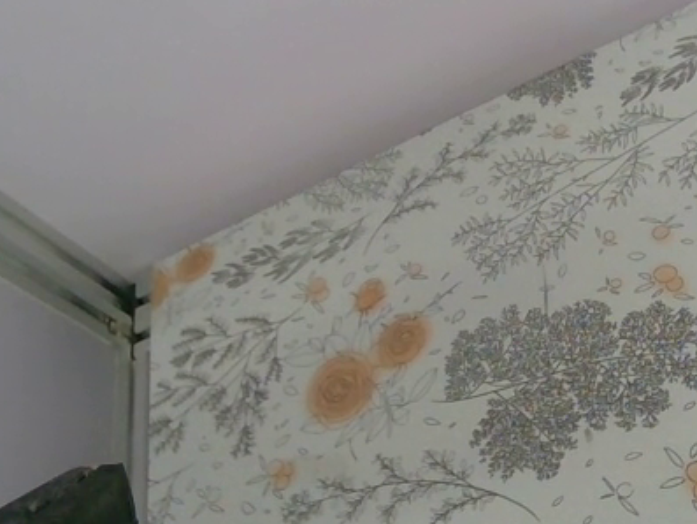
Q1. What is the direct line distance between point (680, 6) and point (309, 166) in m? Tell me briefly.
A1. Looks like 0.260 meters.

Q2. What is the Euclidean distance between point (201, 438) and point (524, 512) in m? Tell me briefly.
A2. 0.191 meters

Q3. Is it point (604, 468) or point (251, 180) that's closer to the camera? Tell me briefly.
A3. Point (604, 468), it seems.

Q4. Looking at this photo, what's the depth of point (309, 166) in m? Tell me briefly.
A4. I'd say 0.513 meters.

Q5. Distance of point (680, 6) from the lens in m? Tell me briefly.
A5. Somewhere near 0.445 meters.

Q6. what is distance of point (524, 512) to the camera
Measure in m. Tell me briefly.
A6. Point (524, 512) sits about 0.328 meters away.

